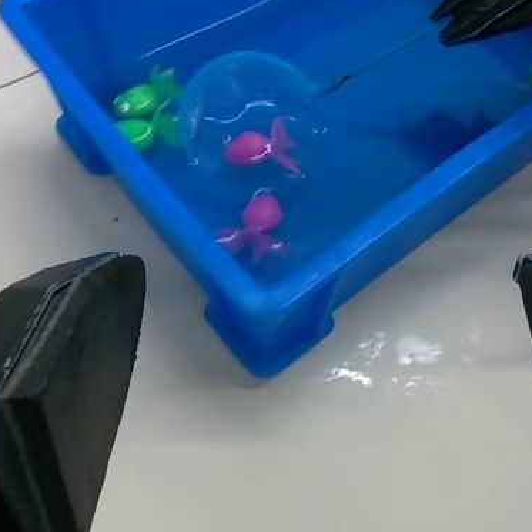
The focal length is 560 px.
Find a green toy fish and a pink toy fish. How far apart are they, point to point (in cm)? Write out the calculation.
Green toy fish: at (140, 100), depth ~ 28.9 cm
Pink toy fish: at (251, 146), depth ~ 27.8 cm
Gap across the image ~ 6.4 cm
Depth gap = 28.9 - 27.8 = 1.1 cm
Straight-line distance = sqrt(gap across the image**2 + depth gap**2) = sqrt(6.4**2 + 1.1**2) = 6.5 cm
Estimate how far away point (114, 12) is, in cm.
26.6
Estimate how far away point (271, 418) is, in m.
0.26
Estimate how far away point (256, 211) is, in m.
0.27
